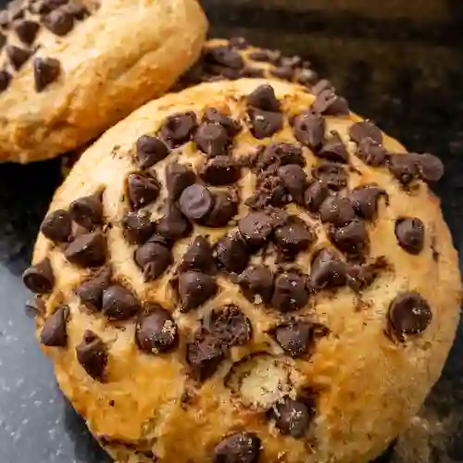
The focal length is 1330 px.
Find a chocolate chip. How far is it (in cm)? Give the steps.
Location: (93, 355)
Edges: (87, 330), (97, 380)
Size in the image = √((97 - 87)² + (380 - 330)²) = 51 px
Actual size ≈ 1.1 cm
Depth = focal length × actual size / size in the image = 1330 × 1.1 / 51 = 28.7 cm
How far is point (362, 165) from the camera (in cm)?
30.4
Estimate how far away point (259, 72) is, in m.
0.353
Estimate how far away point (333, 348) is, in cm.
28.2
